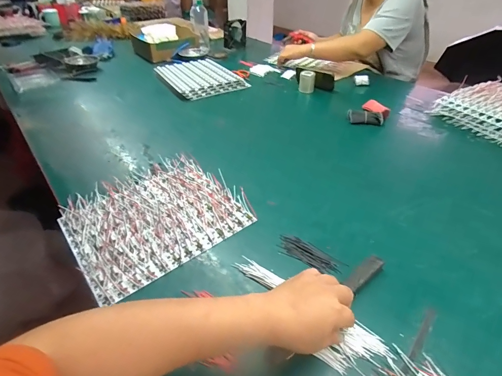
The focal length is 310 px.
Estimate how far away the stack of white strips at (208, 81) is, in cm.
118.5
